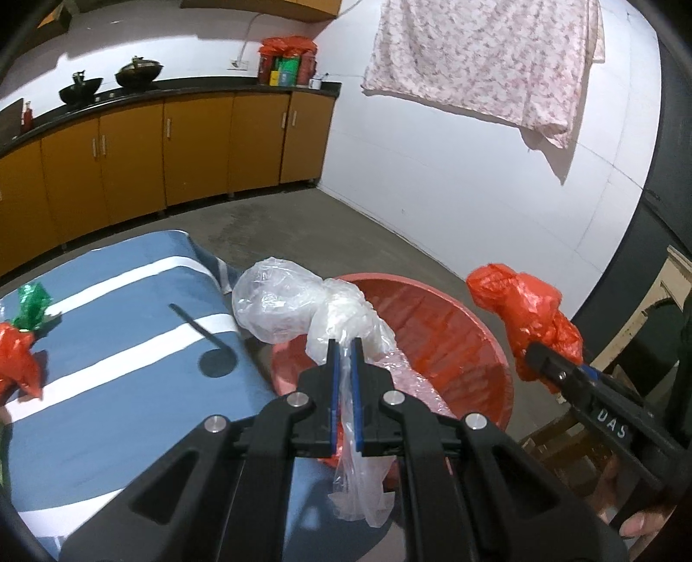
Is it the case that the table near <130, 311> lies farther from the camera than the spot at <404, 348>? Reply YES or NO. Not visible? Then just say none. NO
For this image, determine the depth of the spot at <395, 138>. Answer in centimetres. 135.4 cm
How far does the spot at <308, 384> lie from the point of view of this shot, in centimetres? 8.6 cm
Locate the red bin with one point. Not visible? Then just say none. <485, 346>
